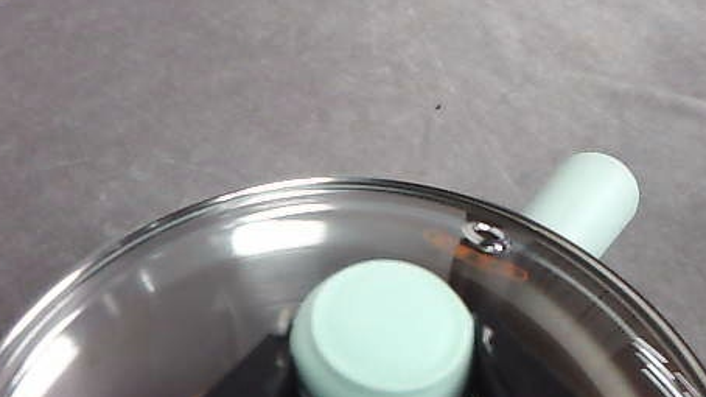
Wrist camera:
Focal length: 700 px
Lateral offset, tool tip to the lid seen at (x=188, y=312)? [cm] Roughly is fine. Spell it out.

left: five centimetres

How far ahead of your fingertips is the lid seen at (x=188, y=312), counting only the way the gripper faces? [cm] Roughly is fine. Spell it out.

four centimetres

